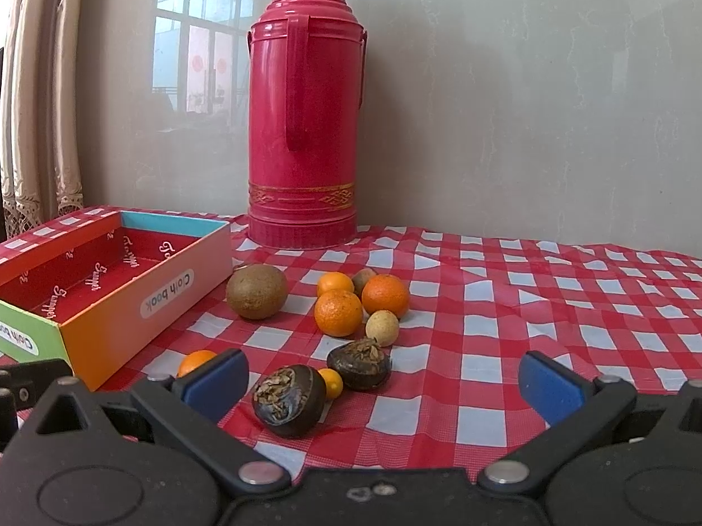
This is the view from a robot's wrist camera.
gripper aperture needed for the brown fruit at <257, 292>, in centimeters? 5.3 centimeters
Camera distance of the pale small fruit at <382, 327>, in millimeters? 307 millimeters
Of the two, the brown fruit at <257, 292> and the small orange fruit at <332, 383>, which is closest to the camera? the small orange fruit
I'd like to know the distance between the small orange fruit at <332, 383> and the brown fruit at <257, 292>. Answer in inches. 4.7 inches
